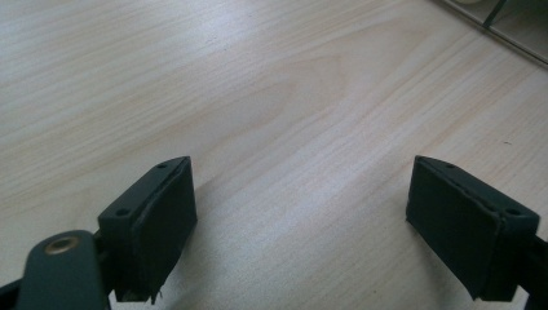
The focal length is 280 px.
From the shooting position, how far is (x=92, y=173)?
112mm

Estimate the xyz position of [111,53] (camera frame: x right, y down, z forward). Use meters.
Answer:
(-0.085, -0.053, 0.145)

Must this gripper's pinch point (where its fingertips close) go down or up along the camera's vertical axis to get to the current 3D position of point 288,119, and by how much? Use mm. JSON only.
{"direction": "up", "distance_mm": 23}

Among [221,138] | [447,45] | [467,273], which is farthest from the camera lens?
[447,45]

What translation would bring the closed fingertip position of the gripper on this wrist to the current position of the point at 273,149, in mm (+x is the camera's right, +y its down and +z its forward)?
(-10, -10, 4)

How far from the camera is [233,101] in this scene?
0.13 meters

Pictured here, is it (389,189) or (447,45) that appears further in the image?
(447,45)

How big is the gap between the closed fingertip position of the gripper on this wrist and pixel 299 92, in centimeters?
4.2

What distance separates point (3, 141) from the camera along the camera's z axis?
0.391 ft

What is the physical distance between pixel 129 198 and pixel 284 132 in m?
0.07

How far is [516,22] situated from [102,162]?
0.22 meters

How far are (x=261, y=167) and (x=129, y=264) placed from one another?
0.06 m

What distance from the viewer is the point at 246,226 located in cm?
10.2

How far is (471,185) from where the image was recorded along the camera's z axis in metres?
0.07

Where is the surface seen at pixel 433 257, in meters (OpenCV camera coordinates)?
(0.055, 0.036, 0.097)

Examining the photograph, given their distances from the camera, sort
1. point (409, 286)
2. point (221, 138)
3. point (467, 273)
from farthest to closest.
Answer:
point (221, 138), point (409, 286), point (467, 273)

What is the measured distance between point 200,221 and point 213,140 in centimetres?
3.5

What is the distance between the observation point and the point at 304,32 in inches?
6.02

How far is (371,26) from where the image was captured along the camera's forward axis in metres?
0.16

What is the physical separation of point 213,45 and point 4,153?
10.4 centimetres

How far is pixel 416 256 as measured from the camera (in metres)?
0.10

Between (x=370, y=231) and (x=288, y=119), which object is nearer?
(x=370, y=231)

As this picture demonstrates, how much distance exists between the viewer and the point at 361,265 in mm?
96

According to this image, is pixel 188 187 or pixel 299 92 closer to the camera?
pixel 188 187

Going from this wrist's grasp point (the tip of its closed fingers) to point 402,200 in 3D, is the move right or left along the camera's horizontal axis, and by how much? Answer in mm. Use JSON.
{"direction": "right", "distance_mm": 40}

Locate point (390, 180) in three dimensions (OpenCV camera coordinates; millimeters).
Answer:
(46, 10, 111)

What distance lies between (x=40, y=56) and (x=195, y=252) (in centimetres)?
13.4
